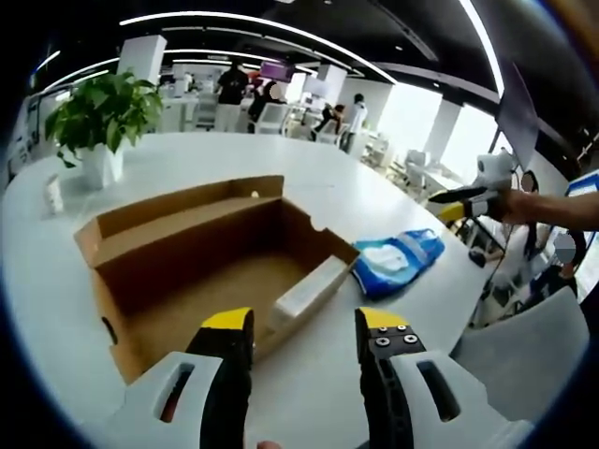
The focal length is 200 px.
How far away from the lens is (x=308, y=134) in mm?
3254

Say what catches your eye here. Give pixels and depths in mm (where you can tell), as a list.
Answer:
- potted plant (98, 117)
- brown cardboard shoe box (201, 257): 236 mm
- small white cup (54, 192)

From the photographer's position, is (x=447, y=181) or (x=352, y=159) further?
(x=447, y=181)

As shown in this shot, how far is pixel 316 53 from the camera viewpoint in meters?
4.129

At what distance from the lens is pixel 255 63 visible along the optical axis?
4692 millimetres

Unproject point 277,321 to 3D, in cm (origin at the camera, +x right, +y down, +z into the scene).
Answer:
(-3.1, 10.4, 19.3)

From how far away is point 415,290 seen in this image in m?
0.342

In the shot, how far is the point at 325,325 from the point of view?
0.805 feet

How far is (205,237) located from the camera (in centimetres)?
22.5

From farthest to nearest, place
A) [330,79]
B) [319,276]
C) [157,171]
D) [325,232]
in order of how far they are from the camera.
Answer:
[330,79] > [157,171] > [325,232] > [319,276]

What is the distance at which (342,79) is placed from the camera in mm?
5371

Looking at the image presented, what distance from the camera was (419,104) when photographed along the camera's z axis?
4.000 metres

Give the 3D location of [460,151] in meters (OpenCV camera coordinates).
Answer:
(3.701, -1.754, 3.475)

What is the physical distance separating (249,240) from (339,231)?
0.216m

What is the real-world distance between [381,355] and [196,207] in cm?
37.6

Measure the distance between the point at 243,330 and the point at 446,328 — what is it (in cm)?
38.7

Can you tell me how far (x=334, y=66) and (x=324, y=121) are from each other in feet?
13.391
